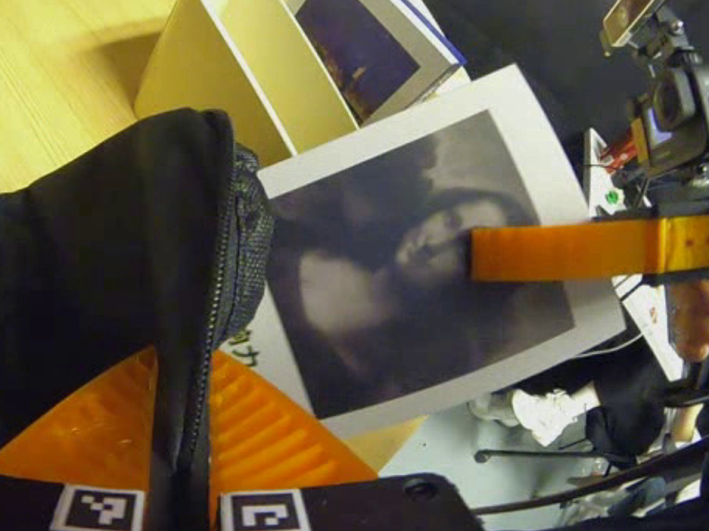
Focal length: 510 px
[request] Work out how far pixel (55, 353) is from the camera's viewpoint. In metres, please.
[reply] It's about 0.274 metres away.
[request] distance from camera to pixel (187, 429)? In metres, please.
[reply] Approximately 0.100 metres.
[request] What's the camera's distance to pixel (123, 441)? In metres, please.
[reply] Close to 0.091 metres.
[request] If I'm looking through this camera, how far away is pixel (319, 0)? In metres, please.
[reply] The camera is 0.385 metres from pixel (319, 0).
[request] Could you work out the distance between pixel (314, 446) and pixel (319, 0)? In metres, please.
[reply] I get 0.417 metres.
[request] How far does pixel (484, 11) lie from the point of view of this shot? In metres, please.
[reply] 1.137 metres.
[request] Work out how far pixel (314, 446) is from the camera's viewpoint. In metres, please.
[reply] Roughly 0.102 metres.
